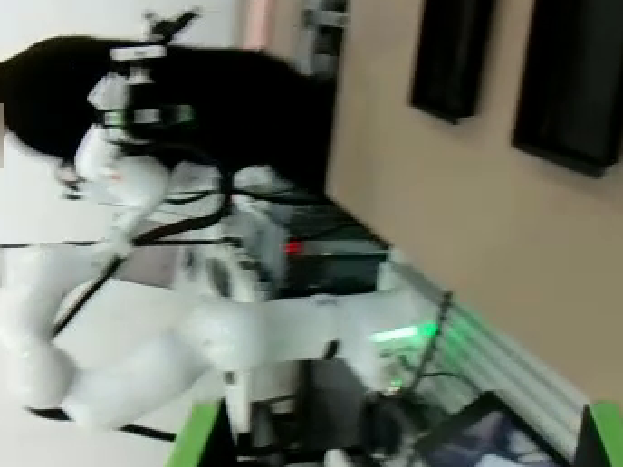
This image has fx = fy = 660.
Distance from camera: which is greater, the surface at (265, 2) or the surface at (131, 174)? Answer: I'd go with the surface at (265, 2).
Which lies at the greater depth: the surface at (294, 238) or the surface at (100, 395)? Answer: That's the surface at (294, 238).
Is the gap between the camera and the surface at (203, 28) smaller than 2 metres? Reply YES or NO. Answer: NO
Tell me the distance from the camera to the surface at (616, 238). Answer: The surface at (616, 238) sits about 0.51 metres away.
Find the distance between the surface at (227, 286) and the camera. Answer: Around 2.58 metres.
